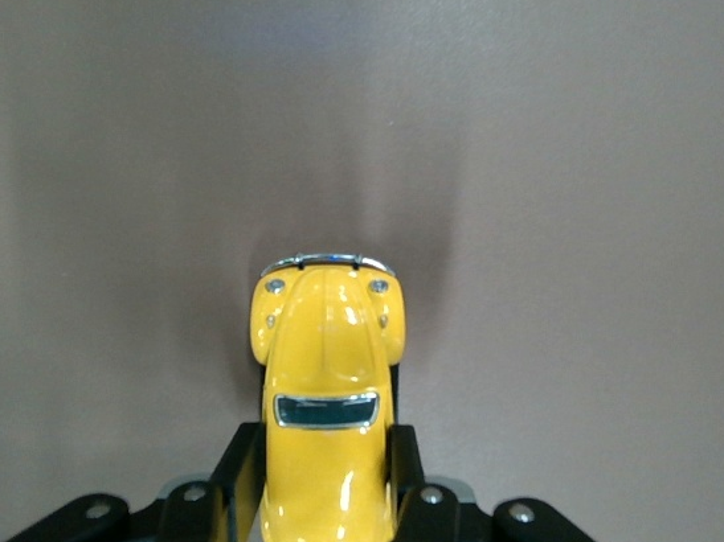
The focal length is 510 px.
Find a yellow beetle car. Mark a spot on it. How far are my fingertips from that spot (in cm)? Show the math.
Where the fingertips would meet: at (329, 454), depth ≈ 16.4 cm
Yellow beetle car: at (323, 418), depth ≈ 14.2 cm
Forward = object depth - fingertip depth = 14.2 - 16.4 = -2.2 cm
Right of the fingertips ≈ 0.0 cm
Down from the fingertips ≈ -1.8 cm
Straight-line distance = sqrt(forward^2 + right^2 + down^2) = sqrt((-2.2)^2 + 0.0^2 + (-1.8)^2) = 2.8 cm
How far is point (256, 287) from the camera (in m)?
0.154
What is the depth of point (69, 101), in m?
0.150
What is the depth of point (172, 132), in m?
0.154
